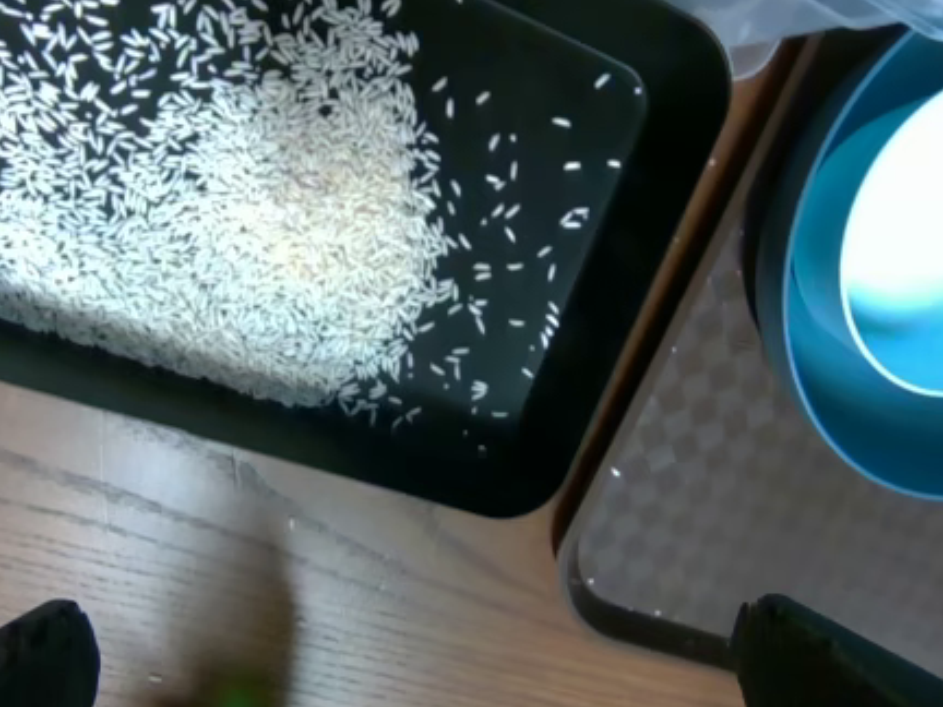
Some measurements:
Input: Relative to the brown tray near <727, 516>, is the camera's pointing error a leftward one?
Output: Yes.
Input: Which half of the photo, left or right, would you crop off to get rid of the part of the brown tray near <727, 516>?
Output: Right.
